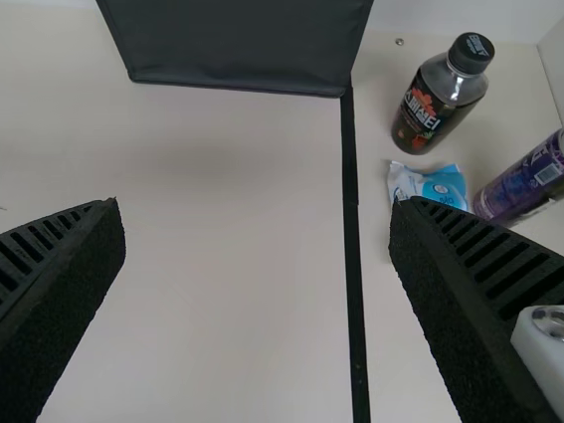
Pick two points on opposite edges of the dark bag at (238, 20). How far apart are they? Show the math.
True size ≈ 28.4 cm
Endpoints: (106, 20), (365, 20)
Size in pixels = 365 - 106 = 259 px
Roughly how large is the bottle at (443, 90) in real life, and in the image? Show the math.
True size ≈ 16.2 cm
Endpoints: (395, 142), (490, 40)
Size in pixels = √((490 - 395)² + (142 - 40)²) = 139 px
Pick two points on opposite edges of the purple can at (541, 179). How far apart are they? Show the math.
True size ≈ 5.5 cm
Endpoints: (528, 153), (553, 202)
Size in pixels = √((553 - 528)² + (202 - 153)²) = 55 px
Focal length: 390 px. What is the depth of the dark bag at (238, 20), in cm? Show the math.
Distance = focal length × true size / size in pixels = 390 × 28.4 / 259 = 42.8 cm
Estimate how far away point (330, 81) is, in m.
0.515
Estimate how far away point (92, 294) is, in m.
0.095
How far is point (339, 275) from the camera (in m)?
0.435
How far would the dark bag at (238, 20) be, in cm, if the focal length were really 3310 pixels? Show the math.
Distance = focal length × true size / size in pixels = 3310 × 28.4 / 259 = 362.9 cm
